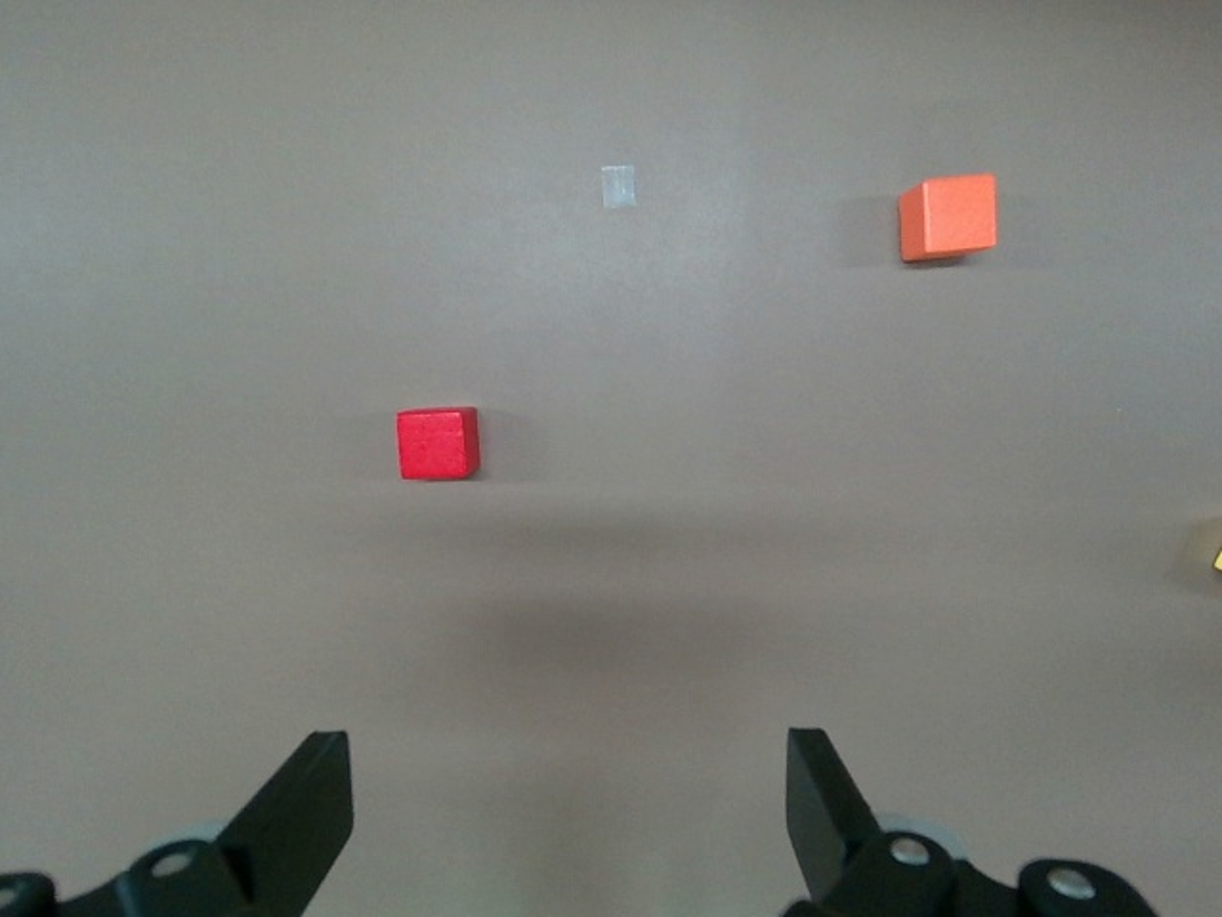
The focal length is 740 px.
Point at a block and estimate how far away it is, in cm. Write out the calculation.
Location: (948, 214)
Edge pixels: (945, 176), (951, 256)
Span in pixels = sqrt((951 - 945)^2 + (256 - 176)^2) = 80 px
Real span ≈ 5.4 cm
Depth = focal length * real span / span in pixels = 740 * 5.4 / 80 = 50.0 cm
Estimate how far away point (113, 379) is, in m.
0.58
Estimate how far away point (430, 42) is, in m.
0.54
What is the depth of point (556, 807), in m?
0.63
